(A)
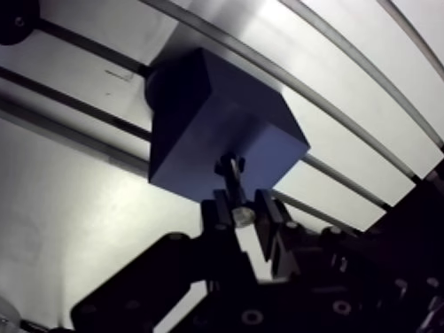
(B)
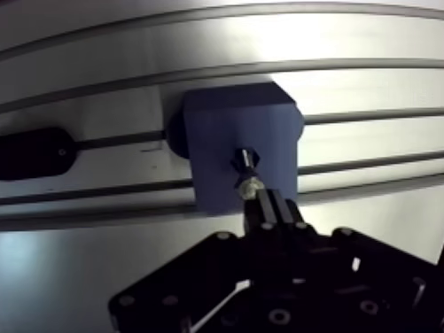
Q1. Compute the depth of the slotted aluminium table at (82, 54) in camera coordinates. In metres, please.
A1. 0.258m

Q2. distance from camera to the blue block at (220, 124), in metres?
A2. 0.220m

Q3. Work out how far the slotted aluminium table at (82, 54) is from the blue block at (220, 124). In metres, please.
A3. 0.139m

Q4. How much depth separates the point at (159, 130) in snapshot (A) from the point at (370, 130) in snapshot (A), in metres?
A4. 0.067m

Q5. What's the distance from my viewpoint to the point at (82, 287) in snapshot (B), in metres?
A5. 0.354m

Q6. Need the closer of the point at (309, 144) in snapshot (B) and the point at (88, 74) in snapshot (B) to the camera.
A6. the point at (88, 74) in snapshot (B)

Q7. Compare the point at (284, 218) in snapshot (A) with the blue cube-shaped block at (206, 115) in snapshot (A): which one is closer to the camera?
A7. the point at (284, 218) in snapshot (A)

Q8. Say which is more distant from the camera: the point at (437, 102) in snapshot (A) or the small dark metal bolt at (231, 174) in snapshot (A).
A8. the point at (437, 102) in snapshot (A)

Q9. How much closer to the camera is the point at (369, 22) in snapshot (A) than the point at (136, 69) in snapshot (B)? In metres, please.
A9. 0.041m

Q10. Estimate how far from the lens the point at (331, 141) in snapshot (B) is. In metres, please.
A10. 0.306m

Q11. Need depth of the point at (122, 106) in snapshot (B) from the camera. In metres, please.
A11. 0.281m

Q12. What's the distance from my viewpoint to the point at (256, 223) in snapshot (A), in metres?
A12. 0.173m

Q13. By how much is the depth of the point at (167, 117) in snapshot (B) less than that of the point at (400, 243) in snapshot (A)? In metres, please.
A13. 1.919m

